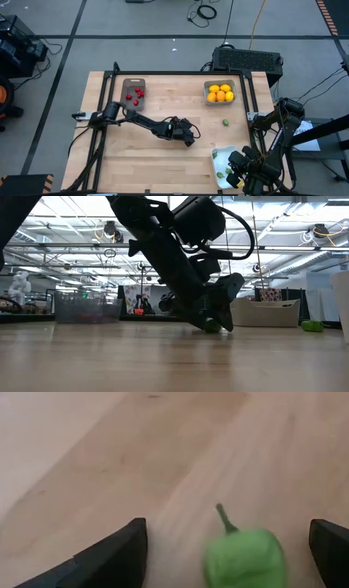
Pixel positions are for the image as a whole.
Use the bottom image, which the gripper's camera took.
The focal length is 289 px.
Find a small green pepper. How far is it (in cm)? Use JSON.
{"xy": [245, 576], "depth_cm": 9.9}
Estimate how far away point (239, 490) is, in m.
0.112
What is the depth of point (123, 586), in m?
0.085
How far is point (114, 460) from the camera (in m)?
0.113
